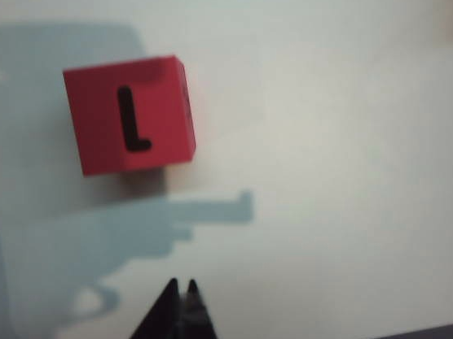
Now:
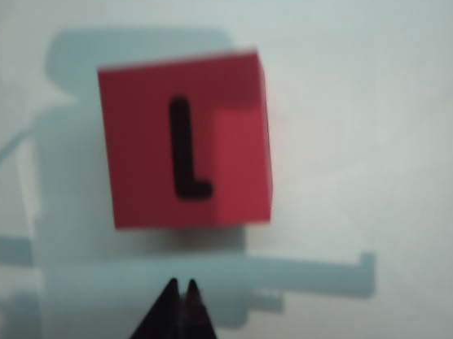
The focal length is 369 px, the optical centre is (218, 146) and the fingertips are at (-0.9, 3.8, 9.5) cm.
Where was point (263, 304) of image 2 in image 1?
[180, 234]
